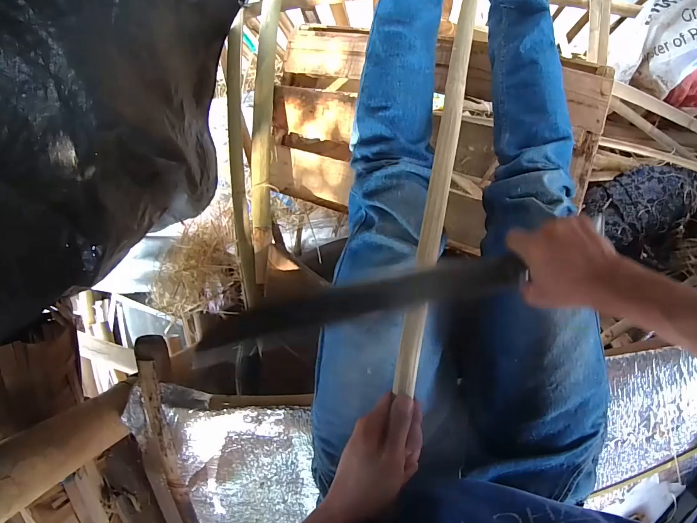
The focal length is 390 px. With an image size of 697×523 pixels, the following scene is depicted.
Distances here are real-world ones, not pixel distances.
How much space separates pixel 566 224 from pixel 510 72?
262 mm

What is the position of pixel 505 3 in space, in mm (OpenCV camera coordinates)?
(209, -373, 431)

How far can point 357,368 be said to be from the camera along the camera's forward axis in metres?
0.374

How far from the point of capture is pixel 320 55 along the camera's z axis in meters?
0.642

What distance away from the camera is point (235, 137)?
2.214 feet

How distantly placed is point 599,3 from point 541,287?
0.709 m

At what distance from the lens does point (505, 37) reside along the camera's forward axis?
17.44 inches

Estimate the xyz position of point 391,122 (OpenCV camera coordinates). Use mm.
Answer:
(47, -161, 427)

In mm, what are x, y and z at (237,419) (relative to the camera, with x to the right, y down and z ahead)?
(-172, 230, 521)

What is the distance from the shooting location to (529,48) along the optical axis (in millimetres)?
414

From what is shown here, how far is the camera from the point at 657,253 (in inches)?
27.13

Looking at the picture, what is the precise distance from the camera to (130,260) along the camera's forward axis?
1.046 metres

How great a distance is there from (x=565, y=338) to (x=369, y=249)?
0.758 ft

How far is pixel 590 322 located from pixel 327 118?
0.542 m

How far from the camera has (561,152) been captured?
0.405 m

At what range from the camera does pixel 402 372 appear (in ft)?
1.062

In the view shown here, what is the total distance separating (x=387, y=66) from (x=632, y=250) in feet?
2.077
